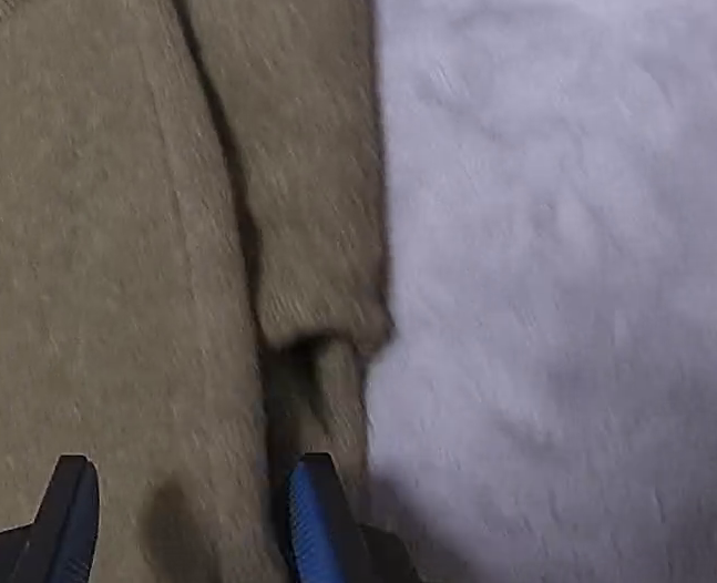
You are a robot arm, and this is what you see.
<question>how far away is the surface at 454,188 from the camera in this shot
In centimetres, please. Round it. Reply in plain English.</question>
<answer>The camera sees the surface at 454,188 at a depth of 14 cm.</answer>
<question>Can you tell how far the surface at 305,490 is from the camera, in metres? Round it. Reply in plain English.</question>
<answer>The surface at 305,490 appears at a camera distance of 0.11 m.</answer>
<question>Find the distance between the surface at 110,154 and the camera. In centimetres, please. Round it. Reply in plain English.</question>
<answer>Measured from the camera, the surface at 110,154 is 17 cm away.</answer>
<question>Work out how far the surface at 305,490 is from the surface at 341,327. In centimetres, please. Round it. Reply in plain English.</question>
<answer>Measured in 3D, the distance from the surface at 305,490 to the surface at 341,327 is 4 cm.</answer>
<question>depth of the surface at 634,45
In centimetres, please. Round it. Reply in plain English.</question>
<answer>From where the picture was taken, the surface at 634,45 is about 13 cm away.</answer>
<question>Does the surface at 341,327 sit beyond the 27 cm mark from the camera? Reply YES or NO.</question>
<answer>NO</answer>
